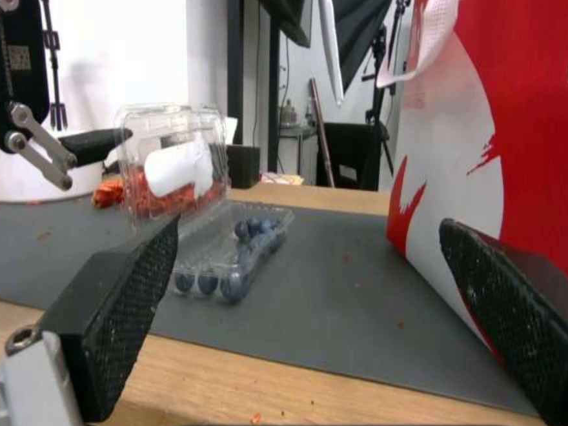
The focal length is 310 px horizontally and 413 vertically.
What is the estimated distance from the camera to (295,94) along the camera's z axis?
2.816m

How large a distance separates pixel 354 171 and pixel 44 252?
2474mm

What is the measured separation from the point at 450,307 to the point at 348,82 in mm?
1083

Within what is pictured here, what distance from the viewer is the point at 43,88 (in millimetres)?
209

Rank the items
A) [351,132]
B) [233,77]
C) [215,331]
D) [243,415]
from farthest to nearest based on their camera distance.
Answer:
1. [351,132]
2. [233,77]
3. [215,331]
4. [243,415]

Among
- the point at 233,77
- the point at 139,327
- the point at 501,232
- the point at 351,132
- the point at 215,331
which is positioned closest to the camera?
the point at 139,327

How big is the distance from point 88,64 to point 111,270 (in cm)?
101.9

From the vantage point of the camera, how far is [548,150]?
0.183 meters

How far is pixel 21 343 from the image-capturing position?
65 mm

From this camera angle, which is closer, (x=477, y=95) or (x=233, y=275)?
(x=477, y=95)

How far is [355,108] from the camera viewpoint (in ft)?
8.869

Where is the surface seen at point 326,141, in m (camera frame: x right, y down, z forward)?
(0.368, -0.468, 2.750)

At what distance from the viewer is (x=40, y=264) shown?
1.159ft

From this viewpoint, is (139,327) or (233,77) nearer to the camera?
(139,327)

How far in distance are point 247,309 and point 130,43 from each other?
815 mm

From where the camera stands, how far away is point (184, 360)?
226 millimetres

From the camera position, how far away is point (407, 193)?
1.184 feet

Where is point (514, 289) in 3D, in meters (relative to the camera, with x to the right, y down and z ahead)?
(0.060, 0.015, 0.081)

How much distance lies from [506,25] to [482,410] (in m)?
0.188

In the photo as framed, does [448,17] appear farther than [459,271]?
Yes

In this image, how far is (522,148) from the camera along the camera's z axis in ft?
0.654

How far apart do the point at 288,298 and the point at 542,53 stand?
0.236 m

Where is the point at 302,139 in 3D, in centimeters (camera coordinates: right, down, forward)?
(11.1, -33.8, 191.4)
